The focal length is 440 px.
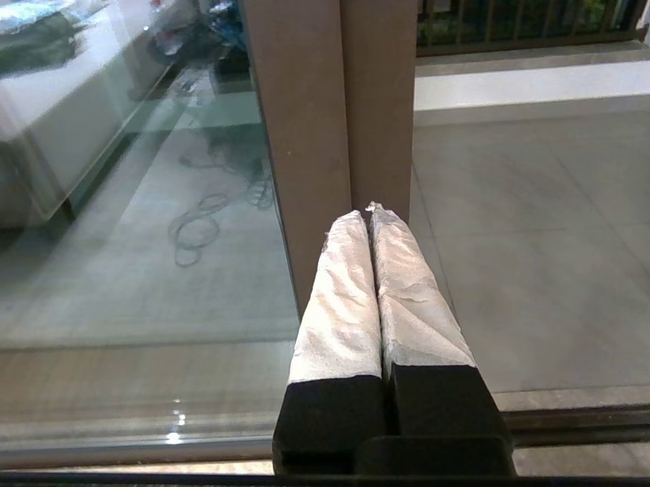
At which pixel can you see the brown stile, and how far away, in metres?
[308,122], 0.445 metres

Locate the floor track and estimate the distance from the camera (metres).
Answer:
(625, 420), 0.982 metres

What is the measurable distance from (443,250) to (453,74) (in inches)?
38.89

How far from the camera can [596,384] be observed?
1094 millimetres

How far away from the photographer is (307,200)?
0.511 metres

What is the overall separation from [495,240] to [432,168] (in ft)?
1.431

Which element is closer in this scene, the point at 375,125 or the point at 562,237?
the point at 375,125

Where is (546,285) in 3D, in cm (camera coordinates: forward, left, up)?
(133.1, -67.6, -12.9)

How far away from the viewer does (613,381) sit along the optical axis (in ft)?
3.576

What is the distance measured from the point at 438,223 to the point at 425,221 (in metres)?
0.046

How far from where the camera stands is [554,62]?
80.83 inches

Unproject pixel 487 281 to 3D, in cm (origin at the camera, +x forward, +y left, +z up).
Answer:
(136.3, -50.8, -11.9)

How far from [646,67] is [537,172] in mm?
924

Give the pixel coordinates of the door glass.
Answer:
[97, 237]

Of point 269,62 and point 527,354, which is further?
point 527,354

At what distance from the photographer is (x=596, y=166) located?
1.687 m

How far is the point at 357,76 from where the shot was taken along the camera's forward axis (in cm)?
44.2

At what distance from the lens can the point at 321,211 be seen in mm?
520

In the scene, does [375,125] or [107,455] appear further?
[107,455]

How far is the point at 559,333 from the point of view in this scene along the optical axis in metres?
1.212
